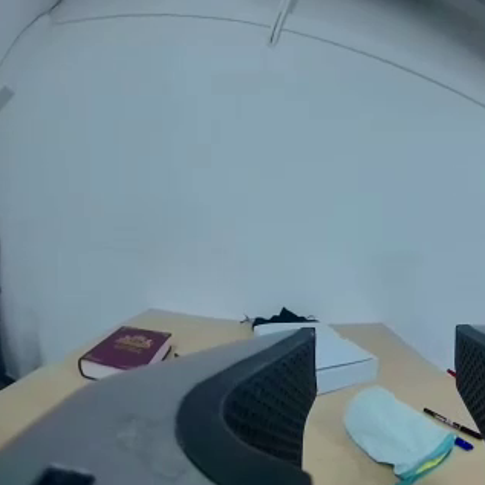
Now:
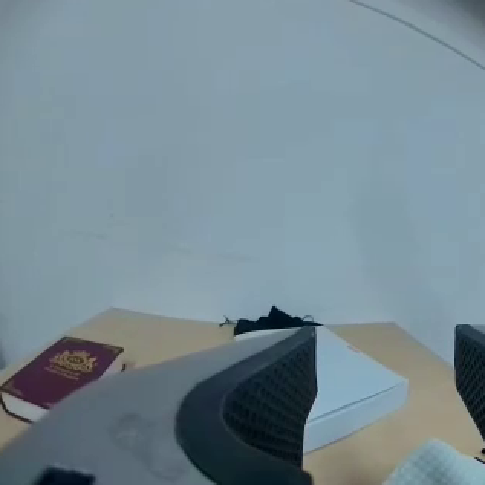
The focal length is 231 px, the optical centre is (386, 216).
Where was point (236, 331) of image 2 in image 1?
[253, 327]
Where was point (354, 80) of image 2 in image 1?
[347, 121]
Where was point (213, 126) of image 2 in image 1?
[234, 164]
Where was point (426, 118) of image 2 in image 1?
[410, 149]
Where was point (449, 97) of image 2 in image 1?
[431, 127]
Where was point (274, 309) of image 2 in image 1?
[284, 310]
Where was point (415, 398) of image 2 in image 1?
[385, 373]
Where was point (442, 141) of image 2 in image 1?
[425, 168]
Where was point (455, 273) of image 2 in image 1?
[438, 281]
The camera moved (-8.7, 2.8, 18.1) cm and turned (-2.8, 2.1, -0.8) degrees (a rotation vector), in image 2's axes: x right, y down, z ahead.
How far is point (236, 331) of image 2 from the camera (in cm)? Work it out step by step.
Match in image 1: (253, 327)
Lens distortion: too large to triangulate
Depth ≈ 56.1 cm
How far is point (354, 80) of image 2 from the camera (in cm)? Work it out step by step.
Match in image 1: (347, 121)
Lens distortion: too large to triangulate
Depth ≈ 81.3 cm
